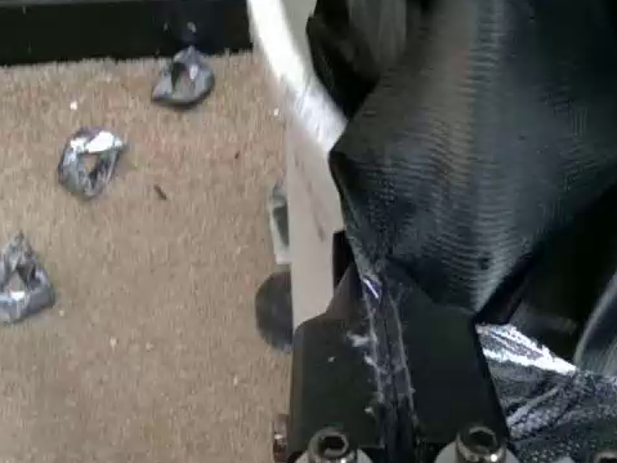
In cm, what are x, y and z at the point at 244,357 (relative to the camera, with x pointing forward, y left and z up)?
(45.2, 4.6, -6.8)

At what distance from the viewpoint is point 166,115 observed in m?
0.580

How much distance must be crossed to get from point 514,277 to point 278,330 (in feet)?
1.042

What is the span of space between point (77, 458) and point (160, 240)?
0.146m

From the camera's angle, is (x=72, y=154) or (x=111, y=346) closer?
(x=111, y=346)

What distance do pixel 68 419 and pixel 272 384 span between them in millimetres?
137

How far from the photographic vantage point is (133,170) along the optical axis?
0.541 metres

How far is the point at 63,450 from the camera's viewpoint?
1.338 ft

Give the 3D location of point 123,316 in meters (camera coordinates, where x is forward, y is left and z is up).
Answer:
(0.464, 0.136, -0.047)

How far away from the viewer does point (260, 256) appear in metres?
0.502

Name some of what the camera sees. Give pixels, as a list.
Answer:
- film (387, 329)

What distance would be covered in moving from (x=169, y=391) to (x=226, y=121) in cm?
21.7

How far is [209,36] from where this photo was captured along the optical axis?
2.025 feet

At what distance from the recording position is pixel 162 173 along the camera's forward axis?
541 millimetres

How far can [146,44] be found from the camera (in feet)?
2.000

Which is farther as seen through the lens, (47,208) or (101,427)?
(47,208)

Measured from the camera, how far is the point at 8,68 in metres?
0.599
